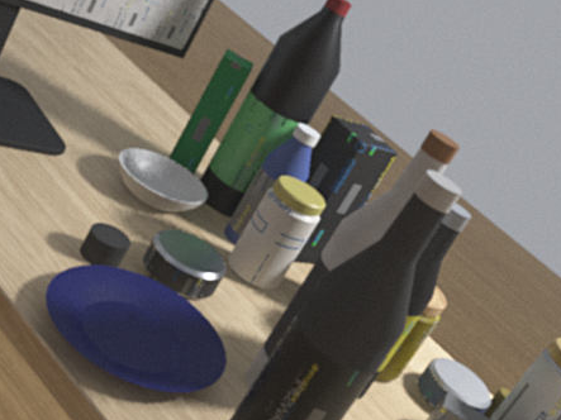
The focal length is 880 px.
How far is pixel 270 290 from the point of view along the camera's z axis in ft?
3.44

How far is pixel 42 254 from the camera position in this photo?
86.9 centimetres

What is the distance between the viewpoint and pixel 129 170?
43.58 inches

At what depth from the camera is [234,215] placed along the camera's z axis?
110.8 cm

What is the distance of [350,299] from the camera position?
2.107 feet

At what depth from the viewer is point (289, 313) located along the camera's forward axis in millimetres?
823

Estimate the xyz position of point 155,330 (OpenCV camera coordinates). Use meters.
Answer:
(-0.118, 0.115, 0.846)

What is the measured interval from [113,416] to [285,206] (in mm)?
352

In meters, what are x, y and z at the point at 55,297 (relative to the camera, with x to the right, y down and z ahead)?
(-0.197, 0.077, 0.791)

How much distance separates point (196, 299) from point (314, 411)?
0.30 m

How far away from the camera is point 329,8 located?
3.572 ft

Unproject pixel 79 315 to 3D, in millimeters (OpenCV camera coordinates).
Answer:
(-179, 95, 803)

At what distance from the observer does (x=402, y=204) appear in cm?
77.1

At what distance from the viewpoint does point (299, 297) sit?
816 mm

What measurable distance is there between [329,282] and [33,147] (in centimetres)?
51.1
